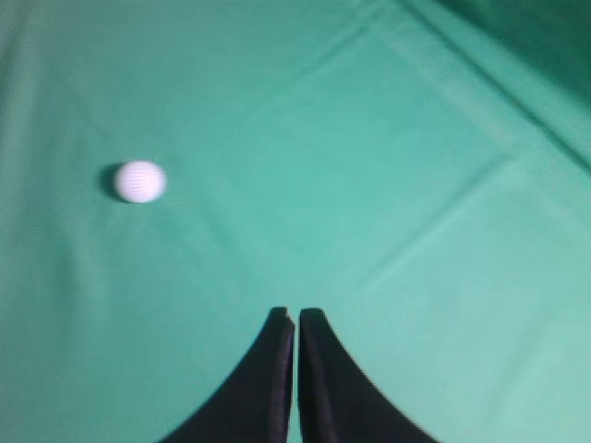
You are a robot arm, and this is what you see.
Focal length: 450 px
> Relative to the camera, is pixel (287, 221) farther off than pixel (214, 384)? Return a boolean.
True
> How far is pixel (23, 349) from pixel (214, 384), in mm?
Approximately 175 mm
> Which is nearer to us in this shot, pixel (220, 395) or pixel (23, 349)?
Pixel (220, 395)
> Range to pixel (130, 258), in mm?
Approximately 445 mm
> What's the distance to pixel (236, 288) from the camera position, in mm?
Approximately 438 mm
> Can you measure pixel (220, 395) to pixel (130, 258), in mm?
Approximately 399 mm
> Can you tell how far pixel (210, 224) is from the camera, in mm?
Approximately 463 mm
